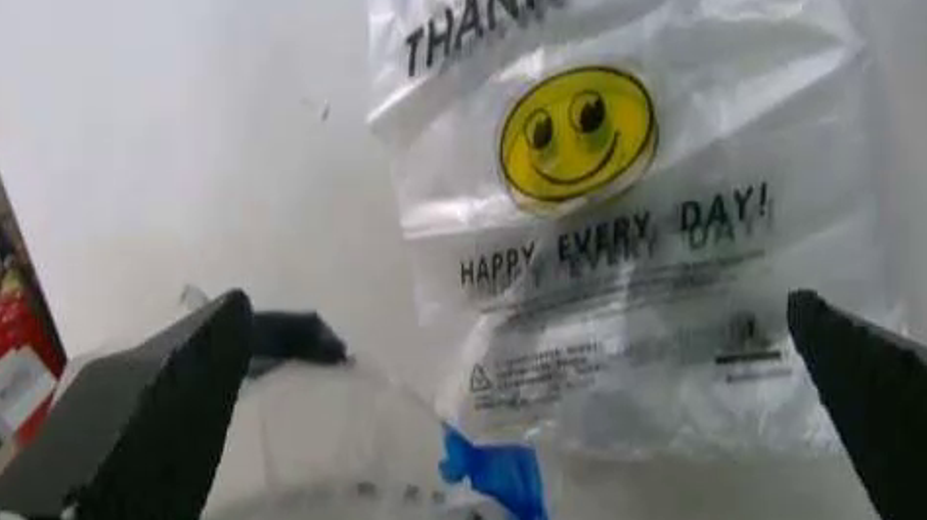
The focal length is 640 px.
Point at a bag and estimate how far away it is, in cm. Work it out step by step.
Position in the image: (620, 61)
Endpoints: (384, 140), (871, 140)
Apparent size = 871 − 384 = 487 px
True size ≈ 32.2 cm
Depth = focal length × true size / apparent size = 640 × 32.2 / 487 = 42.3 cm
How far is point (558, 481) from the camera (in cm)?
56.0
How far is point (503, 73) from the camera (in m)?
0.43
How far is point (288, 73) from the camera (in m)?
0.58
